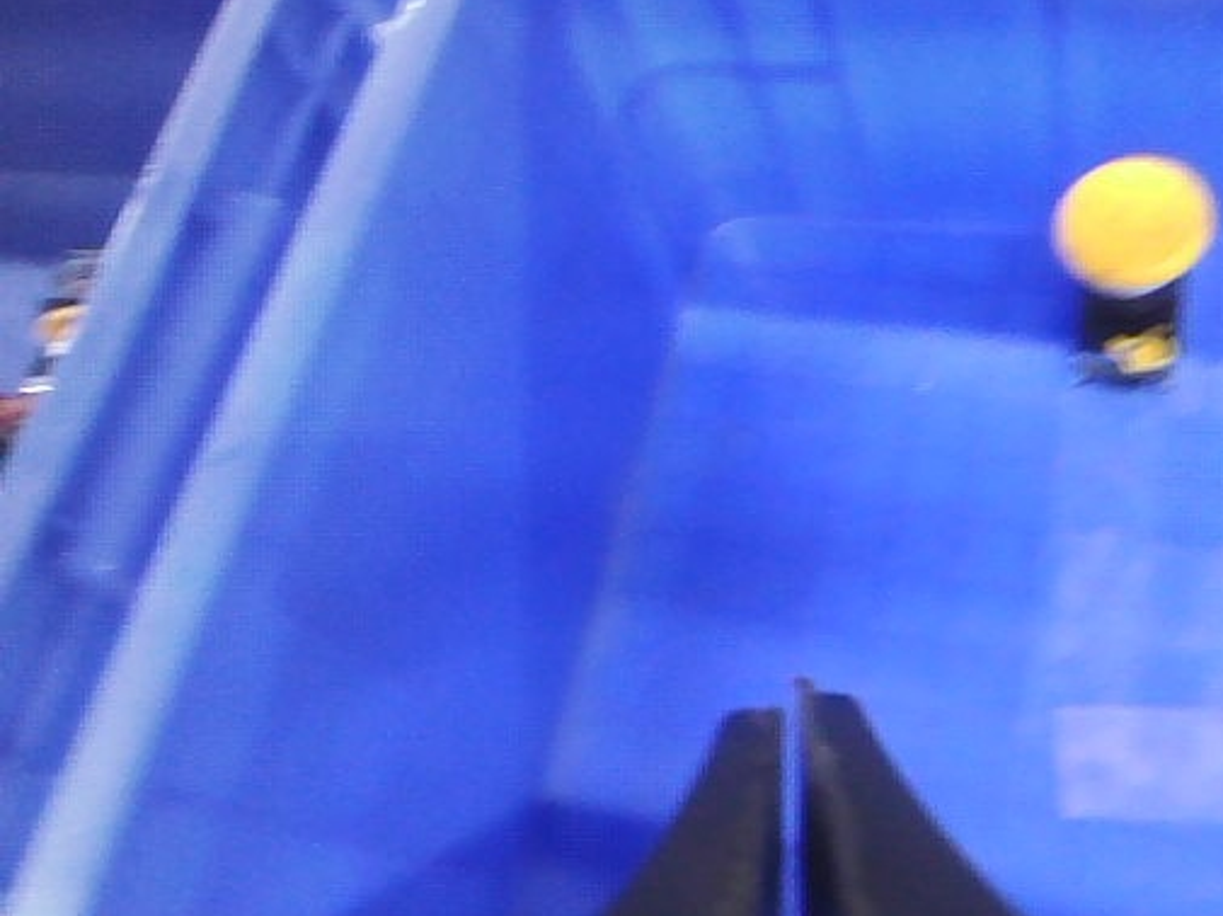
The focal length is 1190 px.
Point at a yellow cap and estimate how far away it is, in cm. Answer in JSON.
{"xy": [1139, 216], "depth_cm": 31.4}
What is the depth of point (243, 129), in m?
0.30
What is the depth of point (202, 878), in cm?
24.0
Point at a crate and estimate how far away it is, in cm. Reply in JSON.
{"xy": [567, 374], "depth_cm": 35.7}
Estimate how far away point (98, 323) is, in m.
0.28
